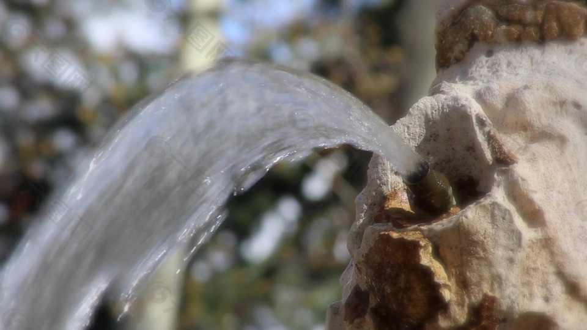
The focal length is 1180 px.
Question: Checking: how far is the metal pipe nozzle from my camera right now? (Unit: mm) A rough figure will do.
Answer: 705

